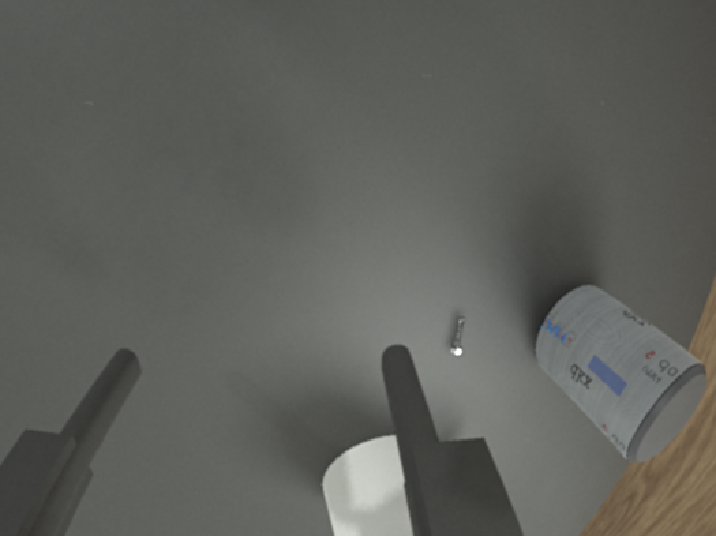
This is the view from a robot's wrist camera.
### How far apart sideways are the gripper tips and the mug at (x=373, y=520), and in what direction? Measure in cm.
6 centimetres to the right, roughly.

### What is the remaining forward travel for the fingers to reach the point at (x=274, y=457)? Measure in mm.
53 millimetres.

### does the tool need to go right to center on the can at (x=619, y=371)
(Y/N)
Y

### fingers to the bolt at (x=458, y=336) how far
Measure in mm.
It's 133 millimetres.

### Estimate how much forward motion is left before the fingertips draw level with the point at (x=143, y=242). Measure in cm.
Around 4 centimetres forward.

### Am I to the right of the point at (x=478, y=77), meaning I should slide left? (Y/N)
N

